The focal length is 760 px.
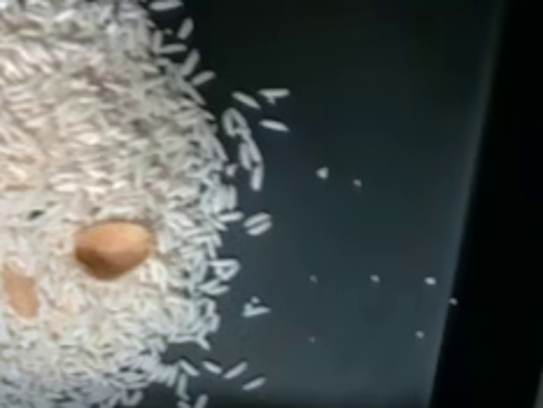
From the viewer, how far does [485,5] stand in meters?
0.19

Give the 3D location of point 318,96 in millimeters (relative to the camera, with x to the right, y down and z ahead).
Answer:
(12, -27, 193)

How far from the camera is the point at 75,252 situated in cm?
19.0

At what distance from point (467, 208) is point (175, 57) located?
0.283ft

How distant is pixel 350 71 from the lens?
7.57 inches

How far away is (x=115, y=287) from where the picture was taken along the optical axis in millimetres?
195

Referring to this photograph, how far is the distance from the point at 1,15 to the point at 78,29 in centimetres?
1.8

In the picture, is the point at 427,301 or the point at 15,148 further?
the point at 427,301

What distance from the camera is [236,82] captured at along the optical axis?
0.19 m

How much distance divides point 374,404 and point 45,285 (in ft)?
0.32

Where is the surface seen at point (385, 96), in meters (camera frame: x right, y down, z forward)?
(0.029, -0.027, 0.195)

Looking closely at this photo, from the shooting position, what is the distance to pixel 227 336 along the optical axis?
0.21 meters

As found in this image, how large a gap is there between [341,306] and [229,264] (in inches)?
1.30

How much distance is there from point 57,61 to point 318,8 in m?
0.07

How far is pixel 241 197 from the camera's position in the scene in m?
0.20

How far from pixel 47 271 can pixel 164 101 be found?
0.172ft

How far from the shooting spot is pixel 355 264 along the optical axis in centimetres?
20.5

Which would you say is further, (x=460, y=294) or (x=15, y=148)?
(x=460, y=294)

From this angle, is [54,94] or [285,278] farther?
[285,278]

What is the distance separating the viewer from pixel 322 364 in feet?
0.69

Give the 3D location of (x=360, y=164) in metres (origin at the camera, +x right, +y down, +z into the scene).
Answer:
(0.023, -0.010, 0.198)
